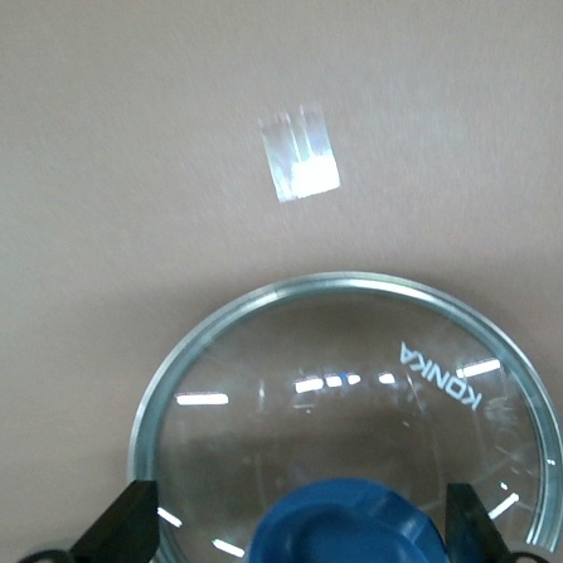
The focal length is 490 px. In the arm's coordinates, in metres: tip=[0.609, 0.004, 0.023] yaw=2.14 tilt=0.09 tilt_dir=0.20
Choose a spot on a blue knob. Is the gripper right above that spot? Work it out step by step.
Blue knob: pixel (350, 548)
Spot straight below the gripper: (304, 492)
Offset right in the picture ≈ 0.015 m
Offset up in the picture ≈ -0.006 m
Picture right, in the arm's axes = (cos(yaw), sin(yaw)) = (cos(2.14), sin(2.14)) = (-0.539, 0.842)
Picture up, in the arm's axes = (-sin(yaw), cos(yaw)) = (-0.842, -0.539)
Move = offset right · picture right + offset up · picture up = 0.015 · (-0.539, 0.842) + (-0.006) · (-0.842, -0.539) = (-0.003, 0.016) m
Goal = tip + move = (0.609, 0.004) + (-0.003, 0.016) = (0.606, 0.020) m
Length of the move = √((-0.003)² + 0.016²) = 0.016 m
Lined up (within 0.02 m)? 0.016 < 0.02, so yes
